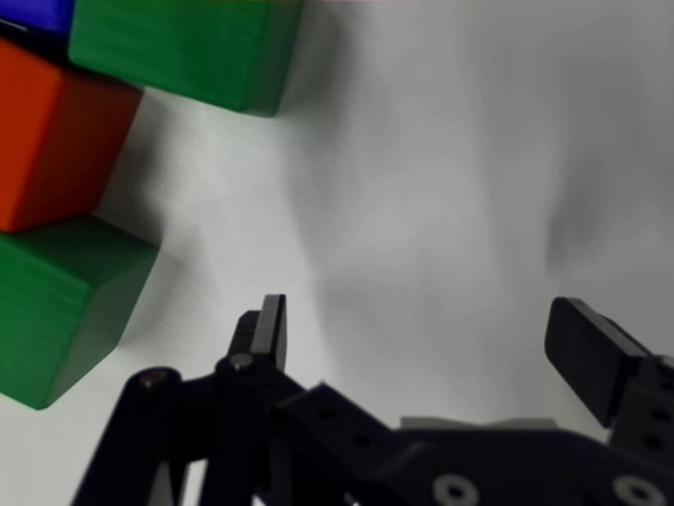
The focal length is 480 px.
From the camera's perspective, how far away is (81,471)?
0.711 ft

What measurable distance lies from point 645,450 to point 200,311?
15.6cm

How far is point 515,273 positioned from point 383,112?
0.08 m

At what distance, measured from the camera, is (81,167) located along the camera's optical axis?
159 millimetres

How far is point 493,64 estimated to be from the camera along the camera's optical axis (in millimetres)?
171

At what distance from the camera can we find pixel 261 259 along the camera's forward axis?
0.623 ft

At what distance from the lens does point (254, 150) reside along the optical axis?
180mm

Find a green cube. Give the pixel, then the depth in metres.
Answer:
(12, 308), 0.143 metres

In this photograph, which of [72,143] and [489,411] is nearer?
[72,143]

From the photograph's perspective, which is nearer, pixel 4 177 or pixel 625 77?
pixel 4 177

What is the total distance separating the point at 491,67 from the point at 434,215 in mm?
55

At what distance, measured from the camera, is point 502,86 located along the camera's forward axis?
0.17m

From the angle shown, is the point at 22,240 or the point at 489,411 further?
the point at 489,411

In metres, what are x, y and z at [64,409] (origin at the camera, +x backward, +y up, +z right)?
(-0.209, -0.069, -0.120)

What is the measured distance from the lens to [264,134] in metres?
0.18

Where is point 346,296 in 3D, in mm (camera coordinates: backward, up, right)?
(-192, -18, 4)

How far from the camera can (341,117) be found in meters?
0.18

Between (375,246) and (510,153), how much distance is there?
59 mm
